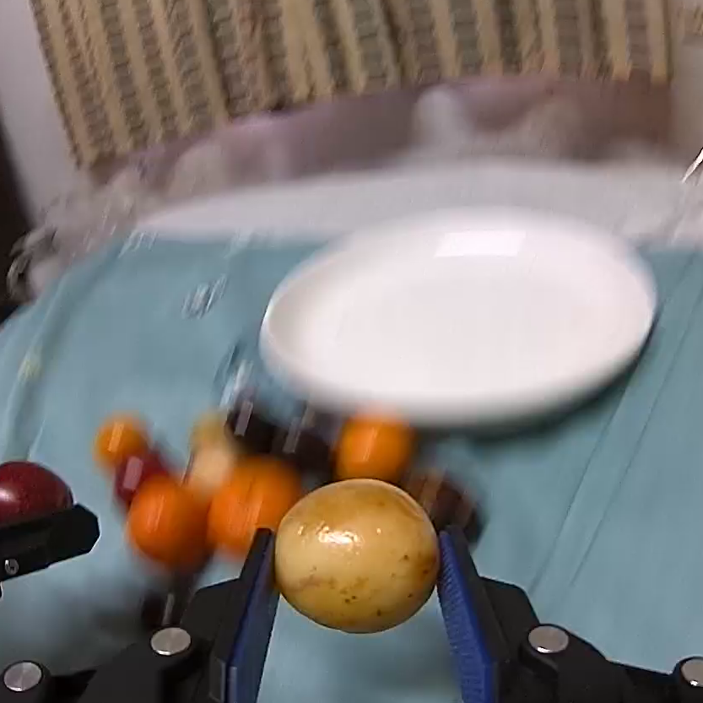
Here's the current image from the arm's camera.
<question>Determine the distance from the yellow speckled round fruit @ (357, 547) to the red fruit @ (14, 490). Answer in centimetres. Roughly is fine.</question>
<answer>about 13cm</answer>
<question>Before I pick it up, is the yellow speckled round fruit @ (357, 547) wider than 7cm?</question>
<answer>no</answer>
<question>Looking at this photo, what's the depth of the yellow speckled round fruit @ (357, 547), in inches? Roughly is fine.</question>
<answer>about 4in</answer>
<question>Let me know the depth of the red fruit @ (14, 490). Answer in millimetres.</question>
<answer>about 151mm</answer>
